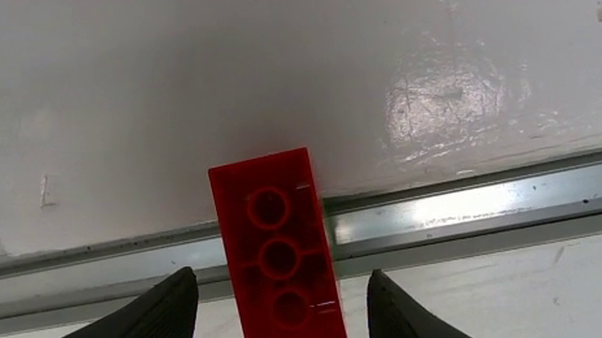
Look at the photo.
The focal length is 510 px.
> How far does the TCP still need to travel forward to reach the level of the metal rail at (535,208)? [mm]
The metal rail at (535,208) lies ahead of the gripper tips, along the gripper axis, by 37 millimetres.
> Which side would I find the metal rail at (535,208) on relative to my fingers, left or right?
The metal rail at (535,208) lies to the gripper's right.
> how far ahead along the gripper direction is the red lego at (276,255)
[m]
Along the gripper's pointing direction, the red lego at (276,255) lies ahead of the fingertips by 0.01 metres.
